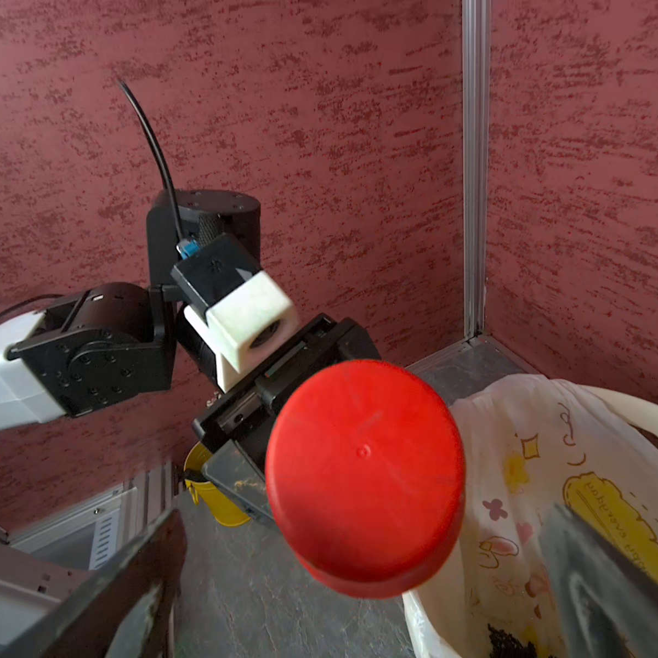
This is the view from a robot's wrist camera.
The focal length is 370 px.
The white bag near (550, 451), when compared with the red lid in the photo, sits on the right.
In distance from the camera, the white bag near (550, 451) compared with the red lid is farther.
